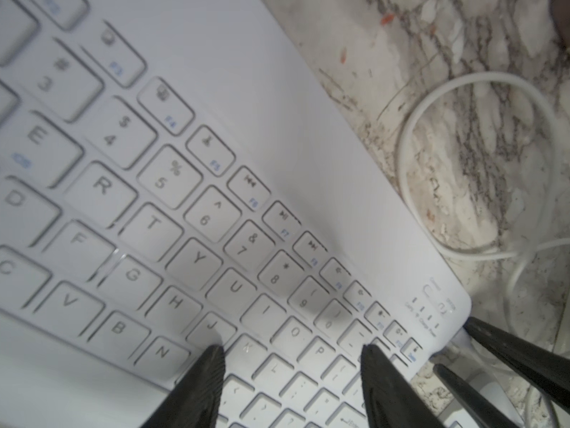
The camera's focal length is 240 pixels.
**Not the pixel distance, the real one: how far is point (x=321, y=138) from point (x=327, y=157), in inches?**
0.3

**Give the depth of point (x=297, y=25) relative to the camera. In inches, please.**
3.1

**depth from camera for point (x=524, y=100)
In inches, please.**
4.3

**hey which is further back, point (x=539, y=138) or point (x=321, y=138)**
point (x=539, y=138)

**Please report the distance between the lens and point (x=120, y=302). In inches, please.**
3.2

**Checking: how far is point (x=524, y=100) from point (x=120, y=302), in inches?**
7.3

**Please verify whether the lens is less than 2 inches from point (x=327, y=157).**
No

**How far are point (x=539, y=138) and point (x=297, y=25) from each other, in inches?**
5.2

